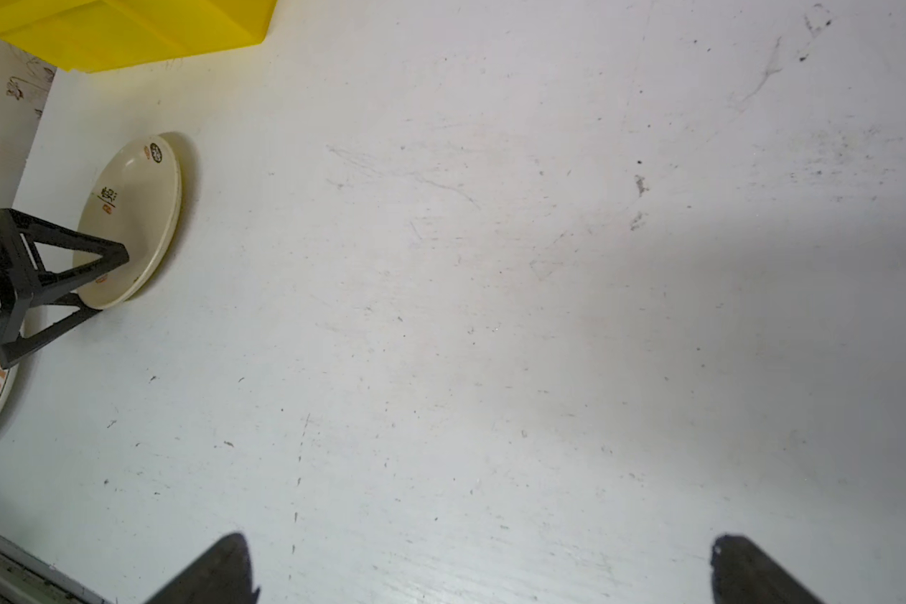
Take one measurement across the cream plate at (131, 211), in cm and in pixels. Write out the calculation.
Actual size ≈ 15.3 cm
Edge pixels: (91, 306), (164, 139)
Size in pixels = √((164 - 91)² + (306 - 139)²) = 182 px
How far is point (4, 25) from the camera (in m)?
0.479
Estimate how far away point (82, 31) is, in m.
0.457
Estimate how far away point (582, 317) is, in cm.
23.6
